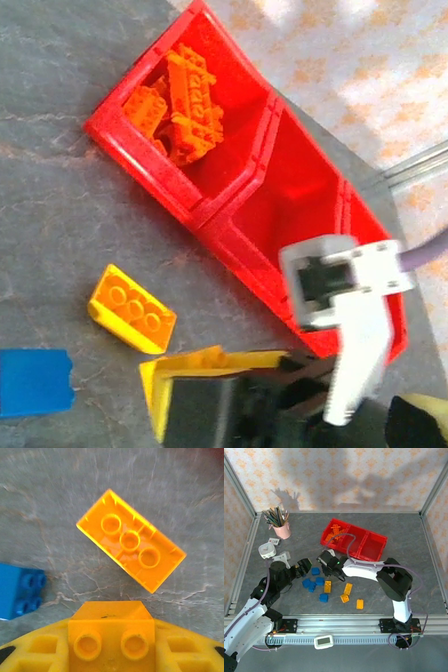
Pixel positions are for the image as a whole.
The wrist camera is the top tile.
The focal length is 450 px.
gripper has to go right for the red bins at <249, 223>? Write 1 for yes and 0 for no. 1
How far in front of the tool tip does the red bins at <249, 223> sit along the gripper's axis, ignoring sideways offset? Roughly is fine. 37 cm
